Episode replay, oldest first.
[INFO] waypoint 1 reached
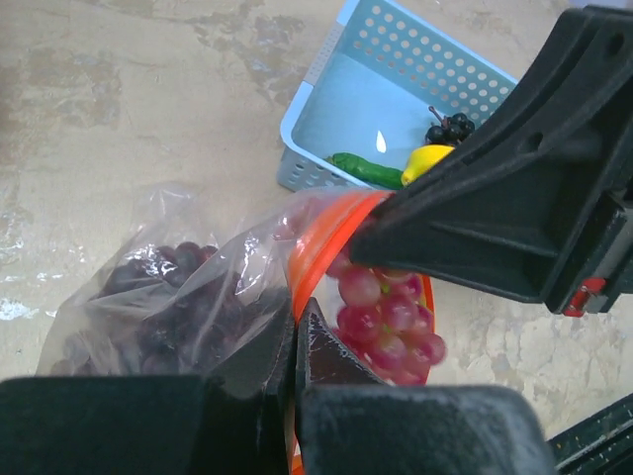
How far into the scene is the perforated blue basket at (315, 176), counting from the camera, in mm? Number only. 334
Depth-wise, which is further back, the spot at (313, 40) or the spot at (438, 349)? spot at (313, 40)
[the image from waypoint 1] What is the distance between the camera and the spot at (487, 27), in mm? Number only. 554
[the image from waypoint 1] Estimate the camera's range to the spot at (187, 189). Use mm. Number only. 351
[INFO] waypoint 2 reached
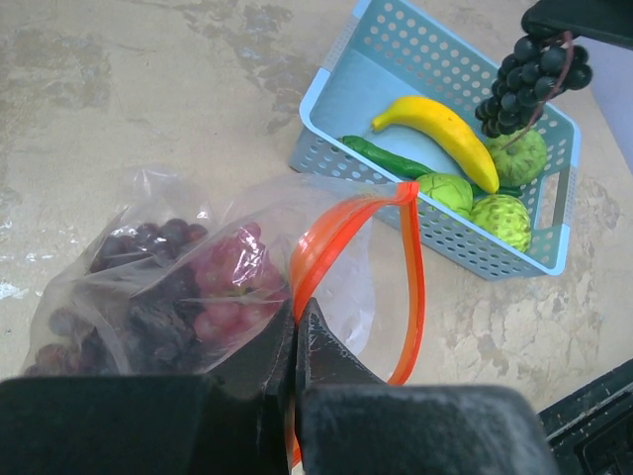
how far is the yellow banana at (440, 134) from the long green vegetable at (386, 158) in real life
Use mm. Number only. 80
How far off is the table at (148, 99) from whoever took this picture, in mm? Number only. 361
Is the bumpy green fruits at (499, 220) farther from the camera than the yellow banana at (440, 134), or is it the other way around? yellow banana
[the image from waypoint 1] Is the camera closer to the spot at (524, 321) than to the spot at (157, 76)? no
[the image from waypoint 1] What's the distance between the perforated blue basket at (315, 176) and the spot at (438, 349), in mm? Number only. 197
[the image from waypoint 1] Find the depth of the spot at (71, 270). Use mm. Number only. 304
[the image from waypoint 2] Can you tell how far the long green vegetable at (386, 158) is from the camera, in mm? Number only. 416
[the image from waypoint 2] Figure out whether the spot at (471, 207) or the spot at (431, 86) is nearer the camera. spot at (471, 207)
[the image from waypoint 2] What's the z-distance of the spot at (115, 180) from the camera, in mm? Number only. 330
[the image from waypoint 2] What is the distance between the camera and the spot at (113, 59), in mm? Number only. 360
